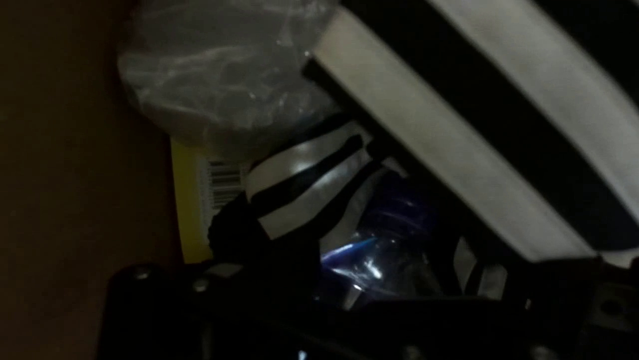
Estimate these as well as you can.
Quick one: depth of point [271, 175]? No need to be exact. 0.13 meters
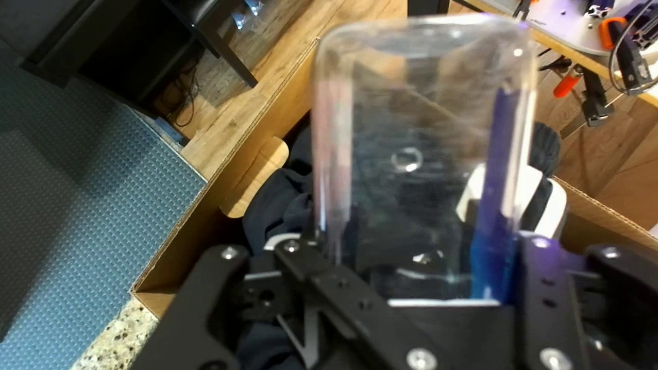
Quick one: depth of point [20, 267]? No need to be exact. 1.67 meters
